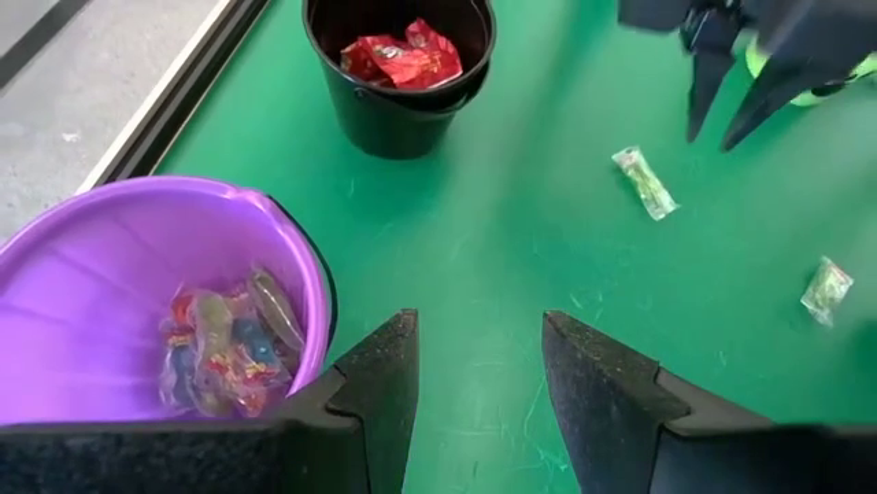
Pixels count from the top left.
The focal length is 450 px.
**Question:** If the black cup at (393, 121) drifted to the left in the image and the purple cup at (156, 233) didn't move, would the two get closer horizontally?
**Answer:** yes

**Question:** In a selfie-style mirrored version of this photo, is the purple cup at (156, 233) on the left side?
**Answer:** no

